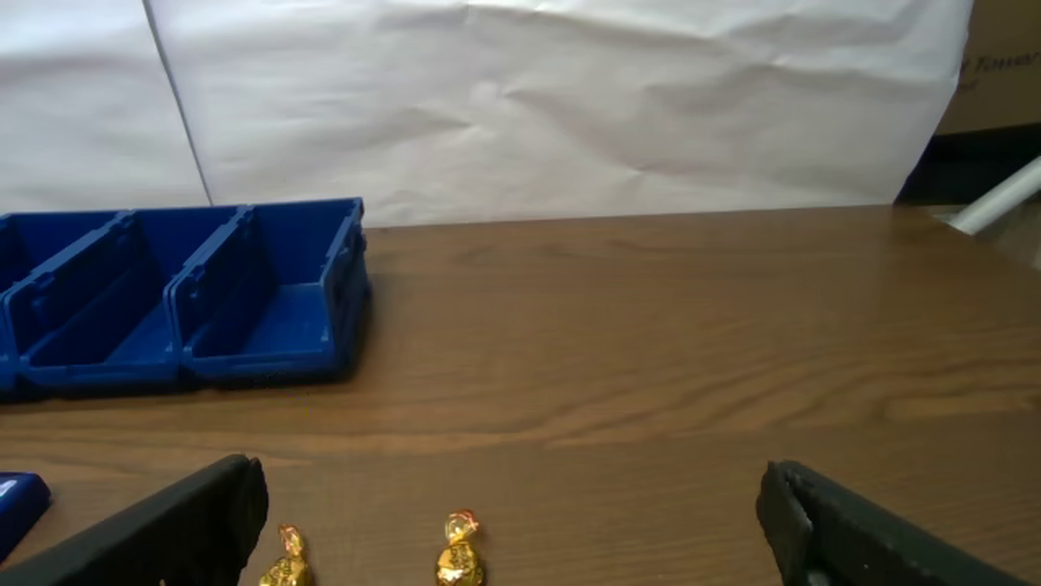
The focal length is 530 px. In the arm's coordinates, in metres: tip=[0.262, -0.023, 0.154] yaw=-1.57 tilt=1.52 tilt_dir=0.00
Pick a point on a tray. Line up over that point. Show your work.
Tray: at (194, 301)
Going straight down, the gripper lands: below the image
Gap right in the image: about -0.225 m
Gap up in the image: about 0.228 m
Image right, in the arm's axes = (cos(yaw), sin(yaw)) = (cos(-1.57), sin(-1.57)) = (0.001, -1.000)
Image up, in the arm's axes = (-sin(yaw), cos(yaw)) = (1.000, 0.001)
Move = gap right * image right + gap up * image up = -0.225 * (0.001, -1.000) + 0.228 * (1.000, 0.001) = (0.228, 0.225) m
Target = tip + move = (0.262, -0.023) + (0.228, 0.225) = (0.490, 0.202) m
Distance to move = sqrt(0.228^2 + 0.225^2) = 0.320 m
Already lined up (within 0.02 m)? 0.320 >= 0.02, so no
